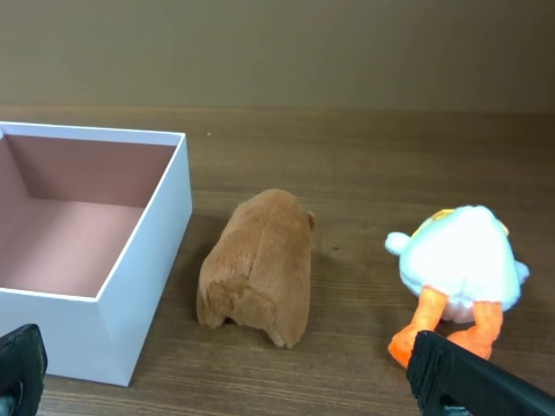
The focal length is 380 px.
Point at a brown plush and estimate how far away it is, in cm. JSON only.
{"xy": [258, 268], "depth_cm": 24.2}
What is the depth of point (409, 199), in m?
0.42
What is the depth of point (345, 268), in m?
0.34
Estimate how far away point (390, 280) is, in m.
0.33
